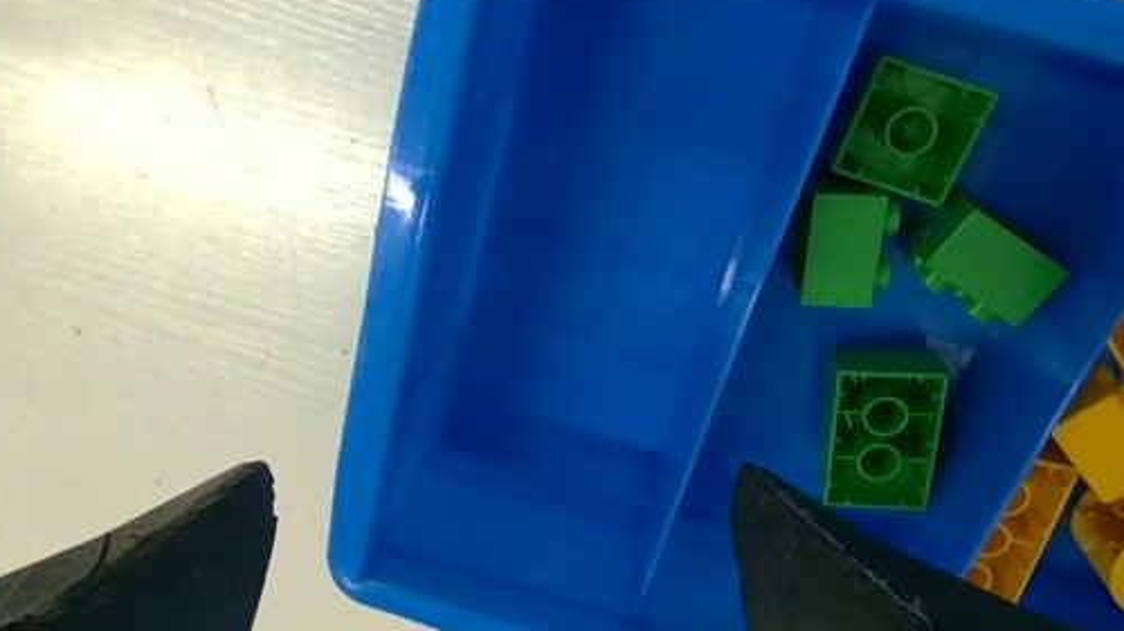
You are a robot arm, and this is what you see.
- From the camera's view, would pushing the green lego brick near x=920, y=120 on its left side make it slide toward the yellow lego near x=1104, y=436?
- yes
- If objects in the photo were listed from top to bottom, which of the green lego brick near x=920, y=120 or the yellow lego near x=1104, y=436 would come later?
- the yellow lego
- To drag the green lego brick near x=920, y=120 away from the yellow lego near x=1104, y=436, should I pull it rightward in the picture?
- no
